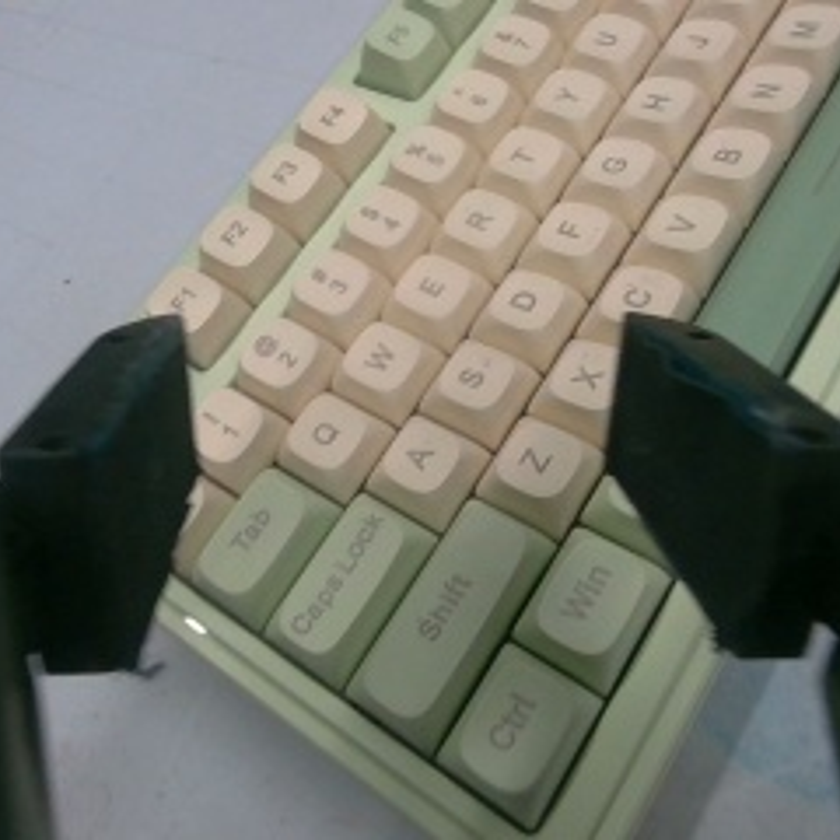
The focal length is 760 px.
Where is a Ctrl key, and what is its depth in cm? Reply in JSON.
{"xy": [526, 722], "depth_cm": 11.6}
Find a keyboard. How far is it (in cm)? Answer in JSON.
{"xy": [558, 166], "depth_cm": 16.2}
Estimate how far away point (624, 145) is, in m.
0.159
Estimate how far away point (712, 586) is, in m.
0.085
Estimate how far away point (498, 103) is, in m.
0.171
